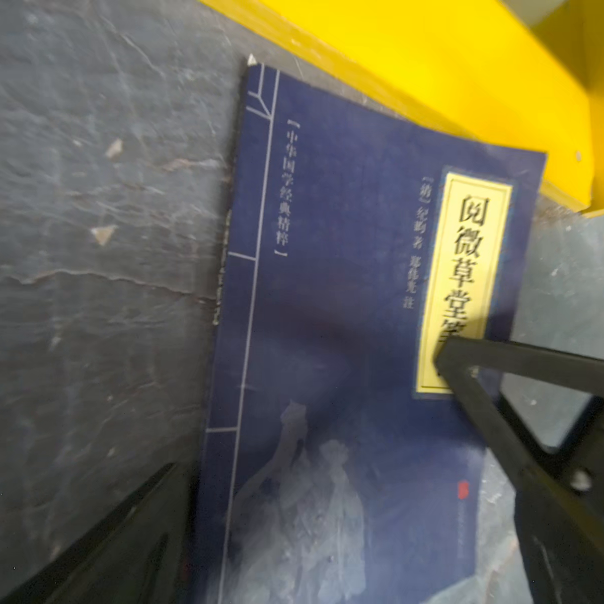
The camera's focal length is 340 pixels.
How far is it, along the gripper's heading, from the fingertips to the navy book (millimetres)? Digits only.
=> 74
remaining gripper advance to the yellow label at pixel 473,215 (millimetres)? Digits only.
=> 87
Left/right offset of the navy book with respect to the end effector (millimetres)?
=> right 15
Sideways distance, fingertips to the yellow label at pixel 473,215 (millimetres)?
=> right 57
